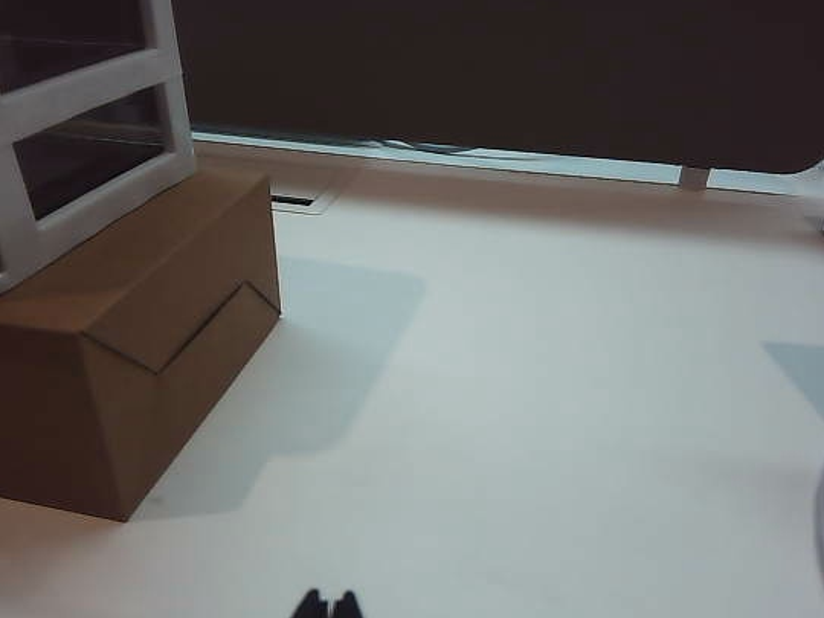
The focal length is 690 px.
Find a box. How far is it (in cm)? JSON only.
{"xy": [101, 370], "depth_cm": 25.2}
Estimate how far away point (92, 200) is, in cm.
29.9
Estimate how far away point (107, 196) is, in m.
0.31
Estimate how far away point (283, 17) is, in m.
0.61
